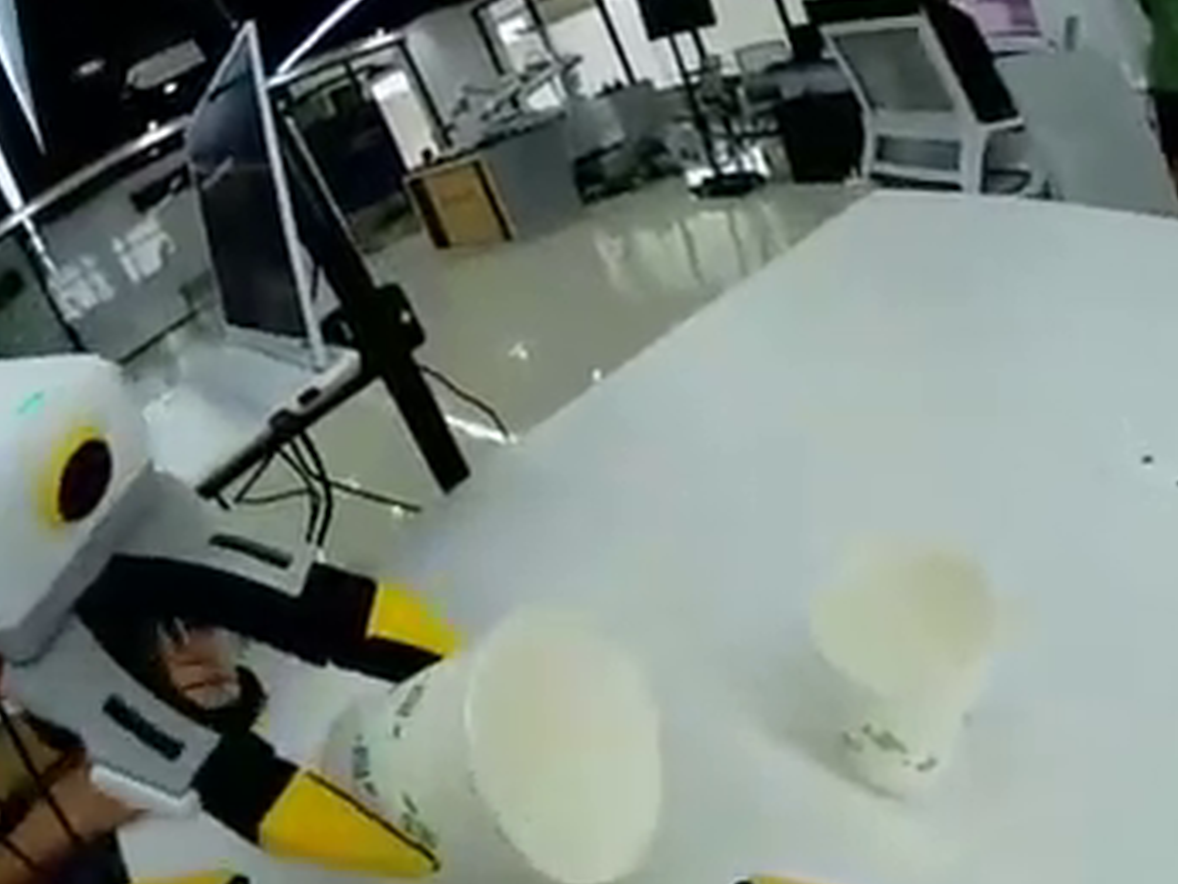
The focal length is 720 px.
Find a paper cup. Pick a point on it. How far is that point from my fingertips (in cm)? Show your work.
Where the fingertips would meet: at (546, 826), depth ≈ 12.8 cm
Paper cup: at (507, 756), depth ≈ 15.9 cm
Ahead = object depth - fingertip depth = 15.9 - 12.8 = 3.1 cm
Right of the fingertips ≈ -0.7 cm
Down from the fingertips ≈ -0.4 cm
Distance = √(ahead² + right² + down²) = √(3.1² + (-0.7)² + (-0.4)²) = 3.2 cm
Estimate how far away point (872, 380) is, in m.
0.50
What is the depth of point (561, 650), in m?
0.18
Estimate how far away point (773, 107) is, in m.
3.24
